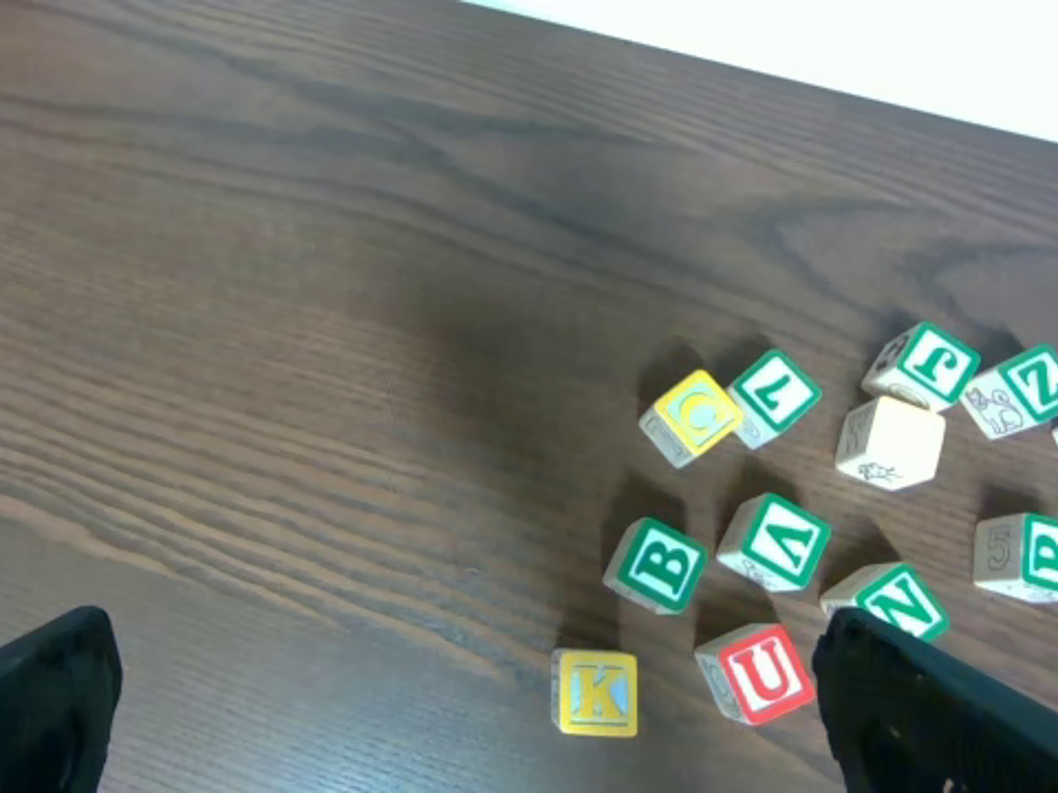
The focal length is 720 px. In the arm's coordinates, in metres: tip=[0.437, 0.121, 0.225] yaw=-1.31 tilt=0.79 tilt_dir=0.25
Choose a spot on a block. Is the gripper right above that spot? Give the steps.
Block: pixel (893, 432)
Where the gripper would land: (451, 646)
Offset right in the image ≈ 0.189 m
Offset up in the image ≈ 0.088 m
Image right, in the arm's axes = (cos(yaw), sin(yaw)) = (cos(-1.31), sin(-1.31)) = (0.258, -0.966)
Image up, in the arm's axes = (-sin(yaw), cos(yaw)) = (0.966, 0.258)
Move = offset right · image right + offset up · image up = 0.189 · (0.258, -0.966) + 0.088 · (0.966, 0.258) = (0.134, -0.160) m
New position = tip + move = (0.437, 0.121) + (0.134, -0.160) = (0.571, -0.039) m
Distance to move = √(0.134² + (-0.160)²) = 0.209 m
Lined up (within 0.02 m)? 0.209 ≥ 0.02, so no
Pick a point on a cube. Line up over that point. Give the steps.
Cube: pixel (761, 686)
Where the gripper would land: (451, 646)
Offset right in the image ≈ 0.120 m
Offset up in the image ≈ -0.015 m
Image right, in the arm's axes = (cos(yaw), sin(yaw)) = (cos(-1.31), sin(-1.31)) = (0.258, -0.966)
Image up, in the arm's axes = (-sin(yaw), cos(yaw)) = (0.966, 0.258)
Move = offset right · image right + offset up · image up = 0.120 · (0.258, -0.966) + (-0.015) · (0.966, 0.258) = (0.016, -0.120) m
New position = tip + move = (0.437, 0.121) + (0.016, -0.120) = (0.453, 0.001) m
Distance to move = √(0.016² + (-0.120)²) = 0.121 m
Lined up to begin with (within 0.02 m)? 0.121 ≥ 0.02, so no
